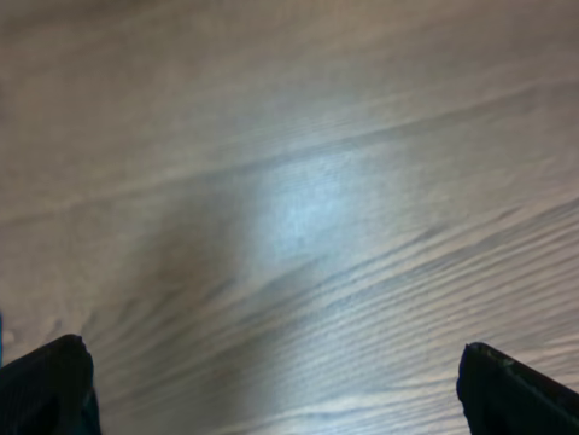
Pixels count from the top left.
Input: Quick one: depth of the surface at (376,178)? (Unit: centimetres) Leave out the unit.
Output: 34.3
Input: How far is the surface at (361,302) to the surface at (376,178)? (Unit: centimetres) Leave out the unit.
Output: 10.8
Input: For the log: distance between the surface at (121,295) and the surface at (258,187)? (Unit: centimetres) Leave out the unit.
Output: 14.6
